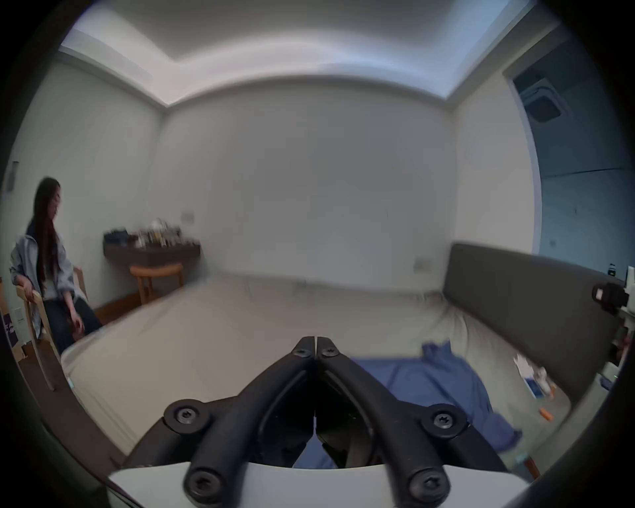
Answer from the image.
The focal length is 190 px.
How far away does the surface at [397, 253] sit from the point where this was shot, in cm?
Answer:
About 145.2 centimeters.
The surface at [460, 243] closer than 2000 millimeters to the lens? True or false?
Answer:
true
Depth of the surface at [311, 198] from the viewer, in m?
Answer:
It's 1.442 meters away.
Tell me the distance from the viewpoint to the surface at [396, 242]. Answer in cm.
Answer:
Estimated at 144.1 centimeters.
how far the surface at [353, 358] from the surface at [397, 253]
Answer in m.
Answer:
That's roughly 1.041 meters.
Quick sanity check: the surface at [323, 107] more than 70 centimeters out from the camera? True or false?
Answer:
true
